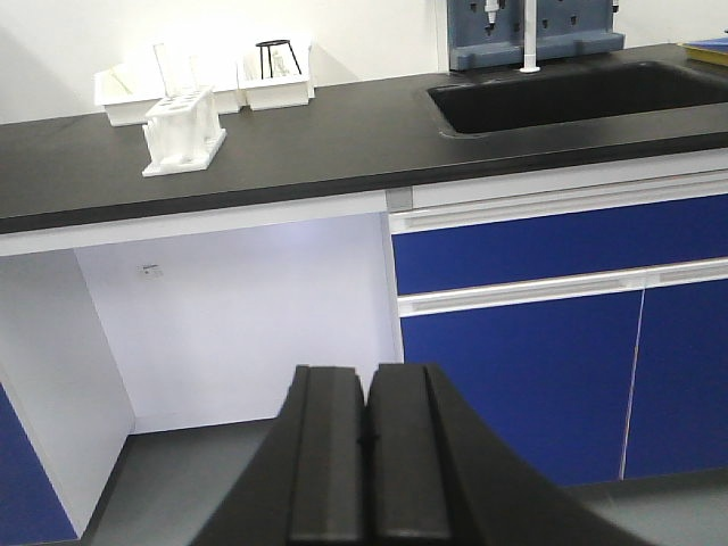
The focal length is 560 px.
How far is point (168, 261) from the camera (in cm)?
124.7
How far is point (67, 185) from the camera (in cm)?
88.6
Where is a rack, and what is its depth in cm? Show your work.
Position in the image: (180, 130)
Edges: (176, 96), (186, 172)
Size in the image = sqrt((186 - 176)**2 + (172 - 96)**2) = 77 px
Physical size ~ 12.8 cm
Depth = focal length * physical size / size in the image = 560 * 12.8 / 77 = 93.1 cm
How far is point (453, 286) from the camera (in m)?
0.88
